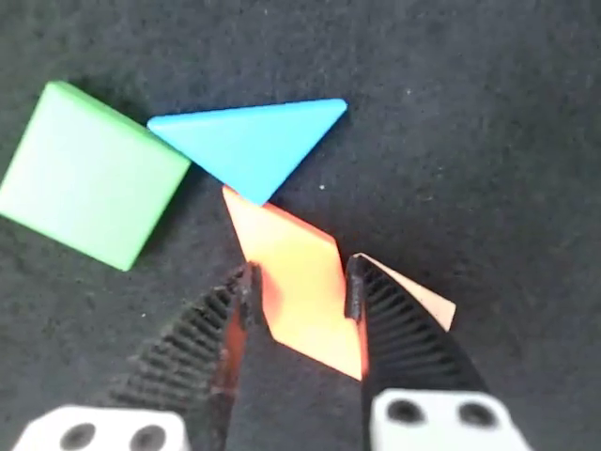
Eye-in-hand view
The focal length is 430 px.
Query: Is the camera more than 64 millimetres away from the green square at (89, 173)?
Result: yes
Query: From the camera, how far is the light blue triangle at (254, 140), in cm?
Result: 10.4 centimetres.
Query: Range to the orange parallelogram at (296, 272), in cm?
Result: The orange parallelogram at (296, 272) sits about 12.1 centimetres away.
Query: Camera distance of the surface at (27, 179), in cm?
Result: The depth is 10.2 centimetres.
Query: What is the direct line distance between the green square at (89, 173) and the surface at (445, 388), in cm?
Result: 9.2 centimetres or so.
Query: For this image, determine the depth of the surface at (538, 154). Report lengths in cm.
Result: Roughly 12.2 centimetres from the viewpoint.
